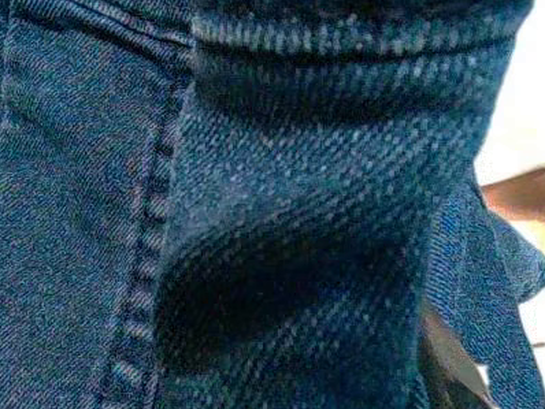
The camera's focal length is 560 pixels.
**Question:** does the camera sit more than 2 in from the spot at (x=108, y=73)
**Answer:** Yep

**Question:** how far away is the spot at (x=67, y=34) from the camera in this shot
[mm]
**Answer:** It's about 92 mm away.

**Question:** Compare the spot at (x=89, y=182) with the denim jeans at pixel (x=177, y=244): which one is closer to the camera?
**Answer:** The nearer one is the denim jeans at pixel (x=177, y=244).

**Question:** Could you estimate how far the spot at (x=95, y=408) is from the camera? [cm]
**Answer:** About 7.9 cm from the camera.

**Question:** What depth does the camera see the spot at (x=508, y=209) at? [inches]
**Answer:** Roughly 9.2 in.

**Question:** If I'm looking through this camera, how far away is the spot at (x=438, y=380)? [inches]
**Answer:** Somewhere near 2.5 in.

